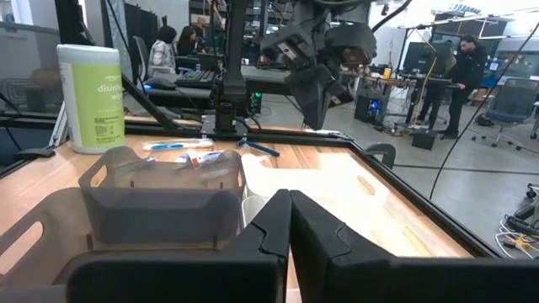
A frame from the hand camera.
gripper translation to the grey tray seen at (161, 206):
14.2 centimeters left; 12.1 centimeters down; 18.6 centimeters forward
